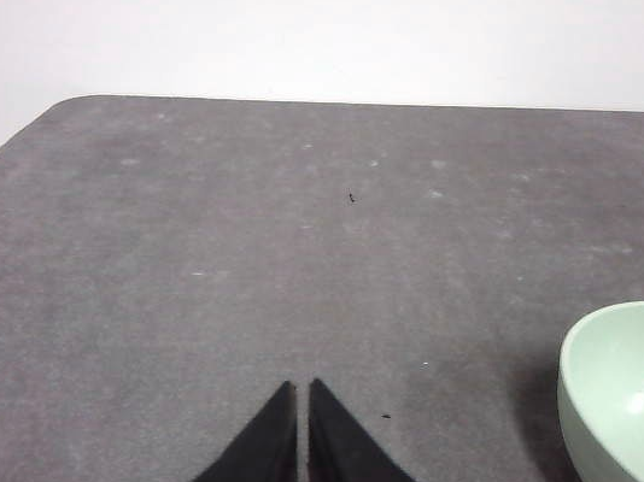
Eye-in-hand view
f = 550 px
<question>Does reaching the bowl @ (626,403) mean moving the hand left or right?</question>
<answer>right</answer>
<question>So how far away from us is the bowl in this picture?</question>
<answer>27.2 centimeters</answer>
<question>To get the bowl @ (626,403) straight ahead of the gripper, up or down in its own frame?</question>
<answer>down</answer>
